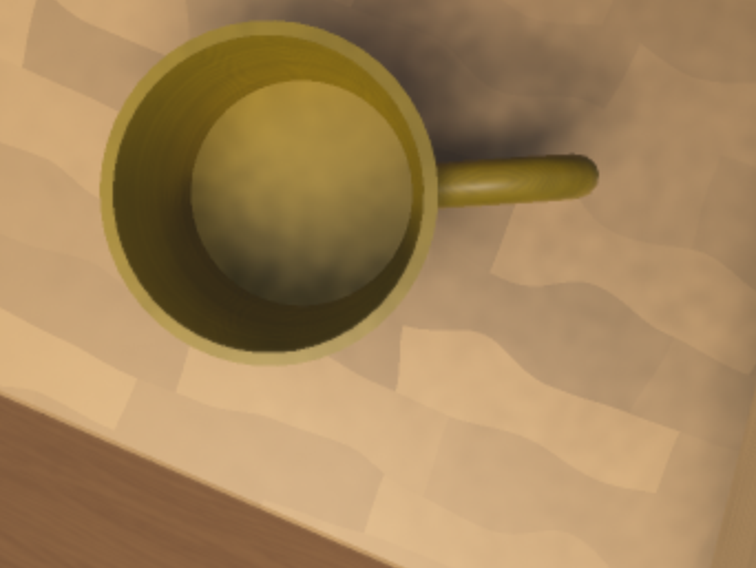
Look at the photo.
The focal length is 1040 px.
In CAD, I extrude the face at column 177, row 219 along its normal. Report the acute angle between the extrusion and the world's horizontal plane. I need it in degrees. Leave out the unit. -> 6
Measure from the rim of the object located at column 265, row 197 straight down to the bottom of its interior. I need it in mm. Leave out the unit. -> 54
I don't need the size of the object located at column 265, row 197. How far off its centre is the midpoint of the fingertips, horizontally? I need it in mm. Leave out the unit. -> 44
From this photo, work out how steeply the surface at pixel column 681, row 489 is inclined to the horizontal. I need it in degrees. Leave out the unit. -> 0
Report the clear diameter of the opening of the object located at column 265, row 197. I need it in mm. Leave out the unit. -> 67
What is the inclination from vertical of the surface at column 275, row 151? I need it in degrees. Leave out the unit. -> 90
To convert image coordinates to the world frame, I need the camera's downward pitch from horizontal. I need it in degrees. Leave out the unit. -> 83
